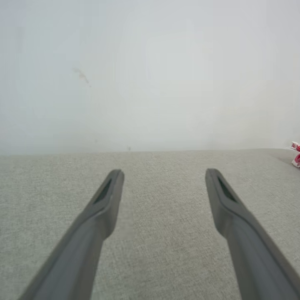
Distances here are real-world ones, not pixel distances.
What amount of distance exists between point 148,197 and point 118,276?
0.09 meters

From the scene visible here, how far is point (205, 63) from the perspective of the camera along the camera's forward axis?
0.52 metres

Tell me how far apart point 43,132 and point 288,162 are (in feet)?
1.78

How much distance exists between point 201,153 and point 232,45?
0.34m

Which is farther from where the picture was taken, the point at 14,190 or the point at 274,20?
the point at 274,20

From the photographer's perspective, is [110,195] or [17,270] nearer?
[110,195]

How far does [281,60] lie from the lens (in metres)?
0.62

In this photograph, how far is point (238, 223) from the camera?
0.07m

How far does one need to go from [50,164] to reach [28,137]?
0.23 m

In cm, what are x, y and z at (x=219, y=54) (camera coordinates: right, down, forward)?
(18.1, -25.0, 52.4)

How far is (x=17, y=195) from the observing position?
7.92 inches

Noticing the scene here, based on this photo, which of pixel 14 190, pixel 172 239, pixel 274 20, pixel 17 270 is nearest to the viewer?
pixel 17 270

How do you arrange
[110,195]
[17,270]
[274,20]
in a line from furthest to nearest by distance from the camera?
1. [274,20]
2. [17,270]
3. [110,195]

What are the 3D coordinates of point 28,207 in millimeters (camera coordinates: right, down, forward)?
(-109, 52, 189)

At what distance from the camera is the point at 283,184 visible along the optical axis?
1.064 ft

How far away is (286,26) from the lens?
0.56 metres

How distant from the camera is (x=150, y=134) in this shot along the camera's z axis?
567 mm

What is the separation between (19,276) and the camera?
0.443 ft

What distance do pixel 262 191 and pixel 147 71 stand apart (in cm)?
34.7

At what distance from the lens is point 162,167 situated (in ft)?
1.00

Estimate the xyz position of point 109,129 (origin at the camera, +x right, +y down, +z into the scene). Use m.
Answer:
(-0.099, -0.050, 0.510)

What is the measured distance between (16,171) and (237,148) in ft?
2.32

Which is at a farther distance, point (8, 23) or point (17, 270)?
point (8, 23)
